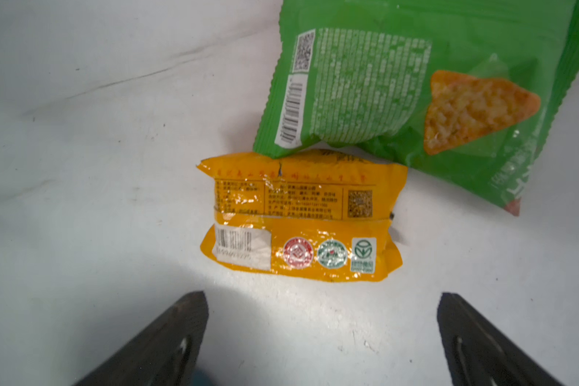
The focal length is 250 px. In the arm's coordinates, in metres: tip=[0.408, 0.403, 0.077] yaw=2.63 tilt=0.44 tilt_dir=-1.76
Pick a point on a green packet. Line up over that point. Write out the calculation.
Green packet: pixel (399, 61)
Where the gripper would land: (334, 274)
Error right in the image ≈ 0.026 m
Error up in the image ≈ 0.088 m
Image right, in the arm's axes = (cos(yaw), sin(yaw)) = (cos(2.63), sin(2.63)) = (-0.872, 0.490)
Image up, in the arm's axes = (-sin(yaw), cos(yaw)) = (-0.490, -0.872)
Move = error right * image right + error up * image up = 0.026 * (-0.872, 0.490) + 0.088 * (-0.490, -0.872) = (-0.066, -0.064) m
Goal = tip + move = (0.408, 0.403) + (-0.066, -0.064) = (0.342, 0.339) m
Distance to move = sqrt((-0.066)^2 + (-0.064)^2) = 0.092 m
Lined up before the move (within 0.02 m)? 0.092 >= 0.02, so no
